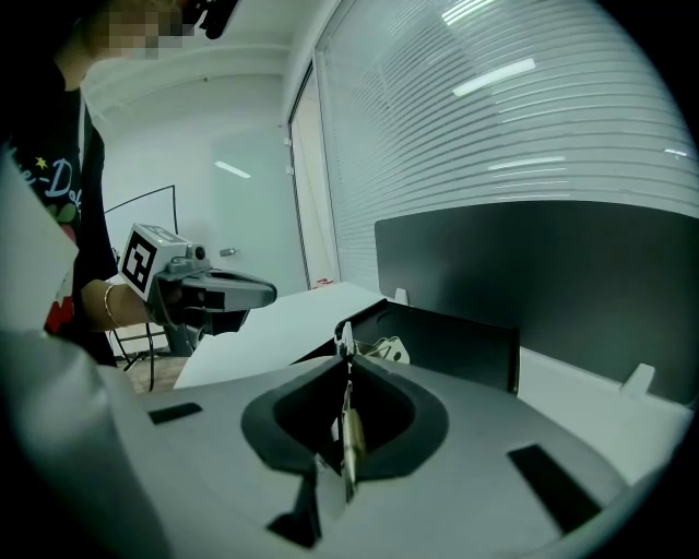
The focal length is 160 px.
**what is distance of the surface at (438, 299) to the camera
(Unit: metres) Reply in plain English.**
Roughly 0.348 m from the viewpoint.

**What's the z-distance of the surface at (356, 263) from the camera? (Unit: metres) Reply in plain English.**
Somewhere near 0.712 m.

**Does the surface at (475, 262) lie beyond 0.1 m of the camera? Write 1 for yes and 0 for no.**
1

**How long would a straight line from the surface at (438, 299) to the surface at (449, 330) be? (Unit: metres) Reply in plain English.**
It's about 0.146 m.

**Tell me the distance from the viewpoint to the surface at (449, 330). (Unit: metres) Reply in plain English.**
It's roughly 0.216 m from the lens.

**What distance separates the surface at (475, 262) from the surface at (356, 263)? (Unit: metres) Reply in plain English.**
0.497 m or so.

